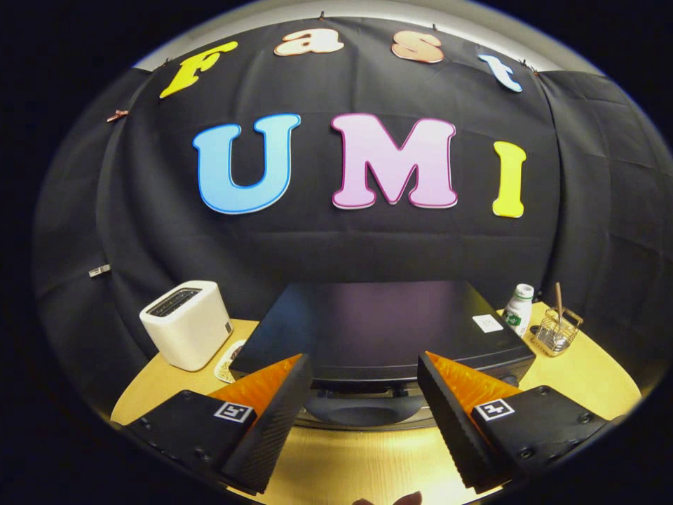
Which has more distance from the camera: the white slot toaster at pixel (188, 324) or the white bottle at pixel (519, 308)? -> The white slot toaster.
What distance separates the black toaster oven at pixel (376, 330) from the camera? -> 0.247 metres.
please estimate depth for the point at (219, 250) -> 0.634 metres.
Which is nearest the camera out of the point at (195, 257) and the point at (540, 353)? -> The point at (540, 353).
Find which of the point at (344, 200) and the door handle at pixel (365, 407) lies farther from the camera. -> The point at (344, 200).
